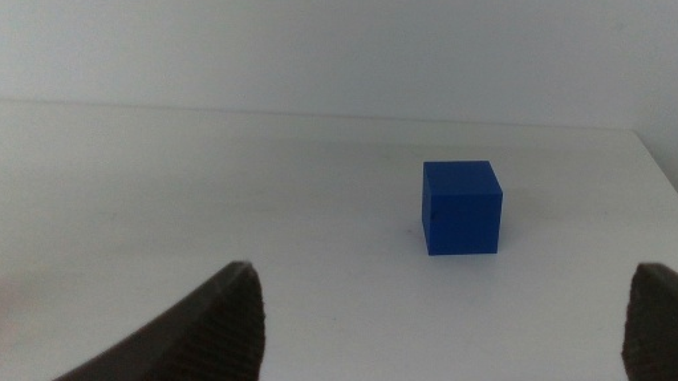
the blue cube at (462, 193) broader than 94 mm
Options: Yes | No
No
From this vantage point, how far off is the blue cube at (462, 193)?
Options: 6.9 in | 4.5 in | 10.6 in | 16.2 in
16.2 in
